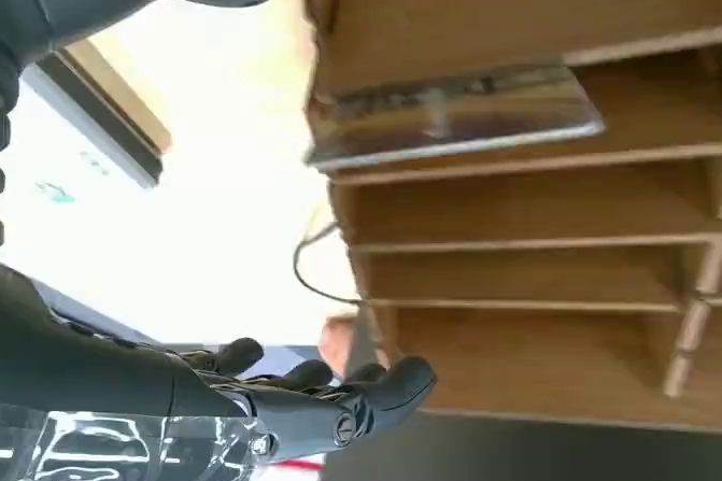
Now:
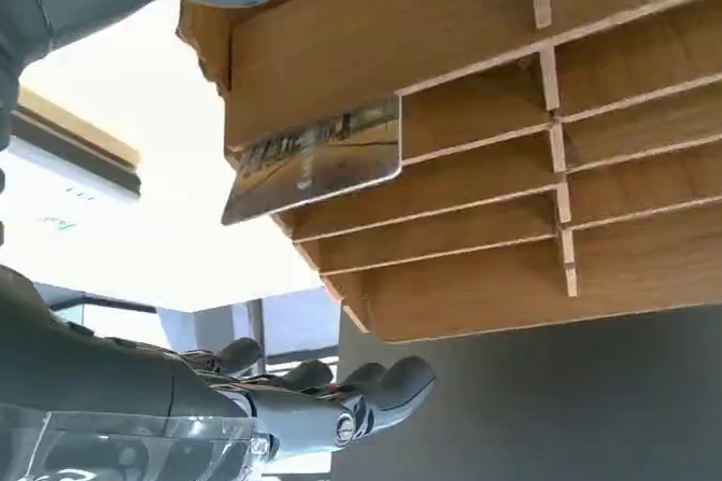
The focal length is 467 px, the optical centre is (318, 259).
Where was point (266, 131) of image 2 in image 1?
[373, 81]
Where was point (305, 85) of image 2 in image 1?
[433, 38]
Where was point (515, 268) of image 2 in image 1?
[592, 346]
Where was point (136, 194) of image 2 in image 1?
[154, 180]
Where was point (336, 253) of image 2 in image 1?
[390, 277]
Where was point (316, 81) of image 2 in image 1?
[450, 34]
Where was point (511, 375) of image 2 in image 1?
[547, 480]
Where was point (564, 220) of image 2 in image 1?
[708, 288]
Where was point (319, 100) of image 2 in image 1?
[451, 55]
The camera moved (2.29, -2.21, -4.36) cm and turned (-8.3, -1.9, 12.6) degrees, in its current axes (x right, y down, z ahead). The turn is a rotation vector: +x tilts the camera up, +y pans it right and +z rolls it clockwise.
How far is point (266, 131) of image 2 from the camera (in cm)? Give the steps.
Same point in image 1: (373, 81)
Lens distortion: small
Corrected for the turn = (373, 81) rotated by (8.3, 1.9, -12.6) degrees = (342, -12)
Disparity in y = -12 - 131 = -143 px
Pixels from centre = -12 - 259 = -271 px
Depth = (focal length * move down - pixels from centre * move ahead) / disparity = (467 * (-2.21) - (-271) * (-4.36)) / (-143) = (-1032.07 - 1181.56) / (-143) = -2213.63 / (-143) = 15.5 cm
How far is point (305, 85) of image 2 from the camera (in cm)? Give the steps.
Same point in image 1: (433, 38)
Lens distortion: small
Corrected for the turn = (433, 38) rotated by (8.3, 1.9, -12.6) degrees = (397, -78)
Disparity in y = -78 - 85 = -163 px
Pixels from centre = -78 - 259 = -337 px
Depth = (focal length * move down - pixels from centre * move ahead) / disparity = (467 * (-2.21) - (-337) * (-4.36)) / (-163) = (-1032.07 - 1469.32) / (-163) = -2501.39 / (-163) = 15.3 cm
